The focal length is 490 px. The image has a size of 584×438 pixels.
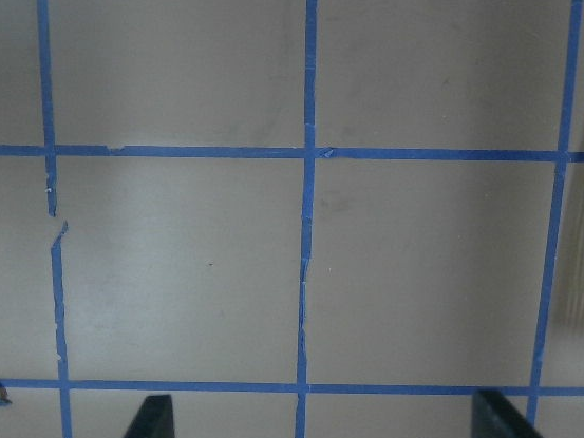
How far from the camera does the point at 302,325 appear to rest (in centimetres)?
49.0

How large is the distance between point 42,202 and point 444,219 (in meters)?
0.385

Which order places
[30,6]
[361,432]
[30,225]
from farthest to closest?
[361,432] > [30,225] > [30,6]

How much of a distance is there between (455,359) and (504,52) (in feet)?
0.979

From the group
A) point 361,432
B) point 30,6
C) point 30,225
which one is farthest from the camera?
point 361,432

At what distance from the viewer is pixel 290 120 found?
1.502 ft

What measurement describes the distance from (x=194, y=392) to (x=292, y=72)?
1.088ft

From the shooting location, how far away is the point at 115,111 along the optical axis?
0.454 meters

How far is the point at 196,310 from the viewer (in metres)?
0.487

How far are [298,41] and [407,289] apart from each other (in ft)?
0.843

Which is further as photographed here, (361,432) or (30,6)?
(361,432)

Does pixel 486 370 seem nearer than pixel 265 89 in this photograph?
No

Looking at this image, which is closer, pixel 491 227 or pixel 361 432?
pixel 491 227

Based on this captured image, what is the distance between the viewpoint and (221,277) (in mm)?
481

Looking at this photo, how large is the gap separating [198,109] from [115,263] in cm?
17.0

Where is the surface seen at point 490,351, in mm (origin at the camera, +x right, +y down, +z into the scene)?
(200, 134, 497)

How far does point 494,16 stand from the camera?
44.5 centimetres

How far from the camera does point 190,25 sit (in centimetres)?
44.3

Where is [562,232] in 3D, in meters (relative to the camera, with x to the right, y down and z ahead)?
(0.260, 0.013, 0.477)

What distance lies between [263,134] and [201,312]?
0.186 metres

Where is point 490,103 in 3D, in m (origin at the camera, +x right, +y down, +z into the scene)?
(0.183, -0.106, 0.457)

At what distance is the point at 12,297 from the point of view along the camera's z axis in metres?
0.483

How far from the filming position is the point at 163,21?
1.451 feet
